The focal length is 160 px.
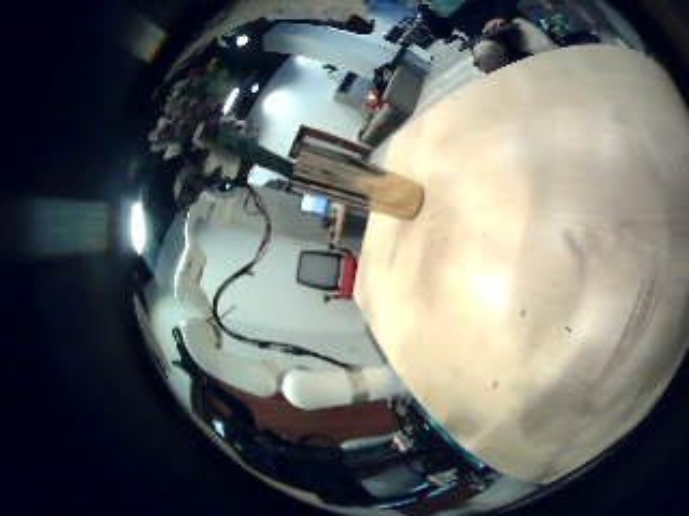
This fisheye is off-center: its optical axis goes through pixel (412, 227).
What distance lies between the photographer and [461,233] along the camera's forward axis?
0.27 m

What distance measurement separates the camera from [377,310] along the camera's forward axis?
457mm

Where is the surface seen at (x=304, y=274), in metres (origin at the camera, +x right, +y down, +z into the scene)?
(-1.238, 0.537, 1.583)

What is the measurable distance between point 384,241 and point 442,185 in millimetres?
271

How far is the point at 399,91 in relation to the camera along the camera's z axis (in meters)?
2.12

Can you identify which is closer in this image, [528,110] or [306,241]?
[528,110]

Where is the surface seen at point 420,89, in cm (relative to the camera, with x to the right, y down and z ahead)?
(13.3, -245.8, 232.0)

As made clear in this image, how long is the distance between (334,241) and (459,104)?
1280 mm

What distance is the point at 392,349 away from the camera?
0.35m

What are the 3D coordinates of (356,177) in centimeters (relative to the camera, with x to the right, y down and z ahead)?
(-11.1, -9.7, 29.7)

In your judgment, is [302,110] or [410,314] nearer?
[410,314]

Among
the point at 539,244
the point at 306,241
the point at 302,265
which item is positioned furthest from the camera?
the point at 306,241

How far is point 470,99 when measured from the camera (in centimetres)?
31.7

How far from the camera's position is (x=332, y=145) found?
3101 mm

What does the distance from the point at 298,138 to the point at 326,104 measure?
1085 millimetres

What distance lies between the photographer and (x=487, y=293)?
0.680 feet

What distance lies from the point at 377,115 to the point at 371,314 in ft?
10.82

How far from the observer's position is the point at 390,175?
1.132 ft

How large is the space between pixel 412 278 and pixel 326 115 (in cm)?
419.6

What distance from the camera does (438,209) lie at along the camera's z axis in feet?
1.10

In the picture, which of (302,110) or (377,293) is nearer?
(377,293)

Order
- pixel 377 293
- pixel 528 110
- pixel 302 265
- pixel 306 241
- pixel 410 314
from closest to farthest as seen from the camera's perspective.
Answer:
pixel 528 110 < pixel 410 314 < pixel 377 293 < pixel 302 265 < pixel 306 241

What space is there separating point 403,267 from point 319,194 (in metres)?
0.25
